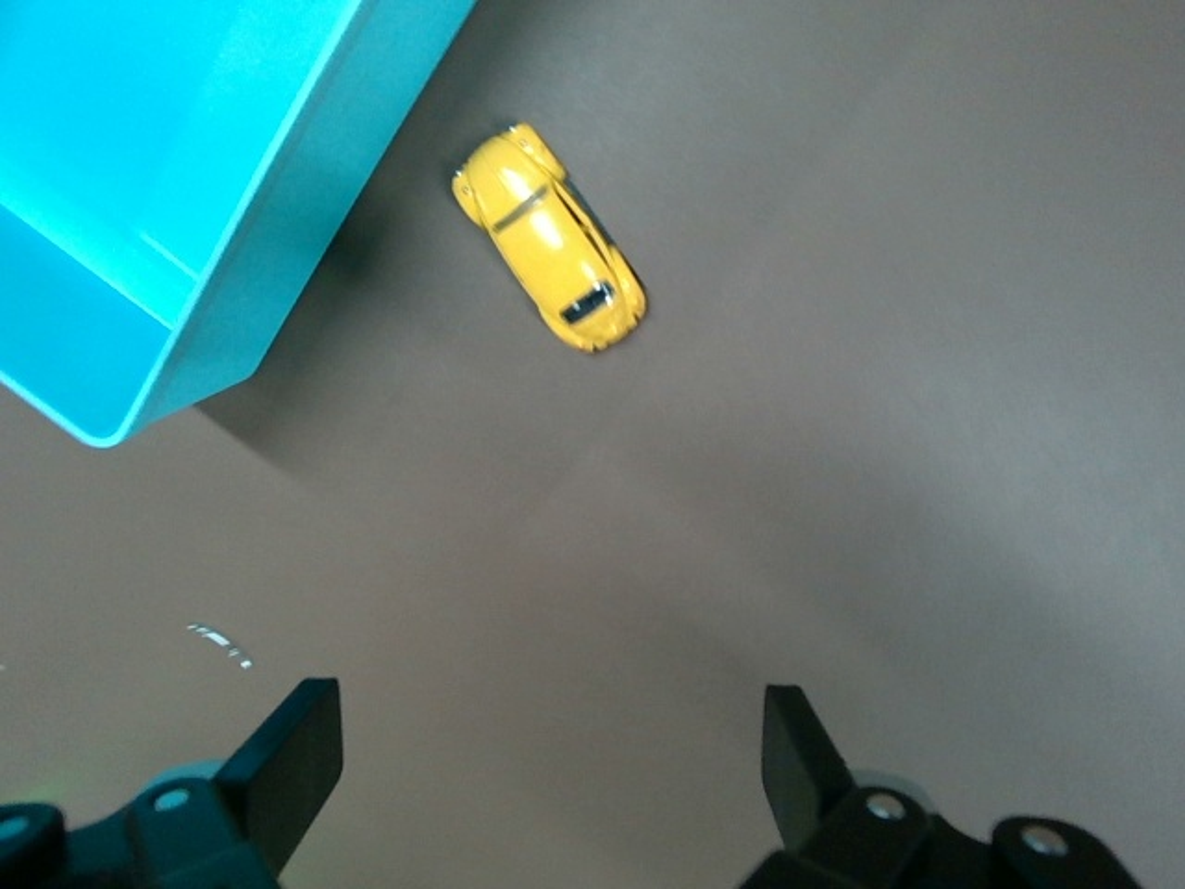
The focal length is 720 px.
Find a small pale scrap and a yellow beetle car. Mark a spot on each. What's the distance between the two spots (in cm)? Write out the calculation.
Small pale scrap: pixel (204, 630), depth ≈ 42.3 cm
Yellow beetle car: pixel (511, 186), depth ≈ 31.4 cm
Difference across the image ≈ 29.7 cm
Depth difference = 42.3 - 31.4 = 10.9 cm
Straight-line distance = sqrt(difference across the image^2 + depth difference^2) = sqrt(29.7^2 + 10.9^2) = 31.6 cm
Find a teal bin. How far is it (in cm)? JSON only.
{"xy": [191, 143], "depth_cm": 35.0}
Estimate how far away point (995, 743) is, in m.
0.39
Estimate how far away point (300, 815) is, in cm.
13.2
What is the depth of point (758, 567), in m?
0.37
